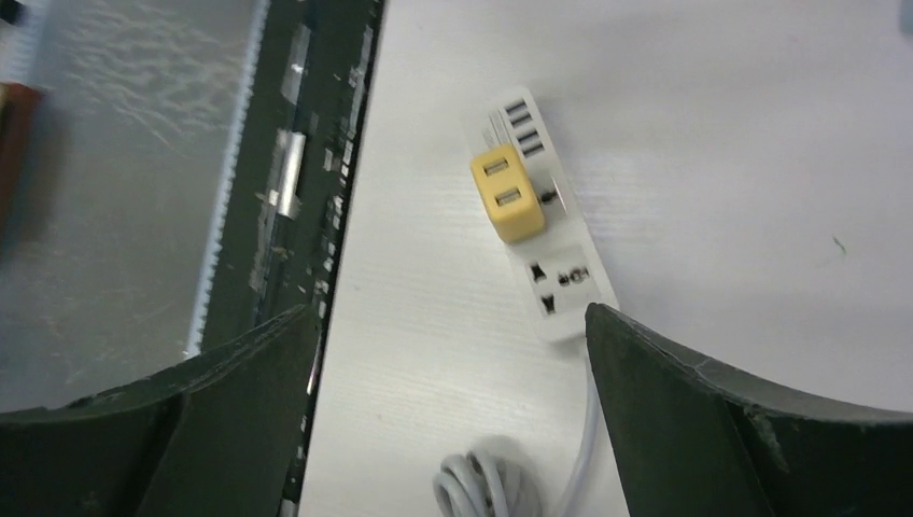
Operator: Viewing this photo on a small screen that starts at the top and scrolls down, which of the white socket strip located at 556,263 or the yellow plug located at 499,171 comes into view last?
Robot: the white socket strip
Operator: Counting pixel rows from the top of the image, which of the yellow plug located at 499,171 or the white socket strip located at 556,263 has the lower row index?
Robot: the yellow plug
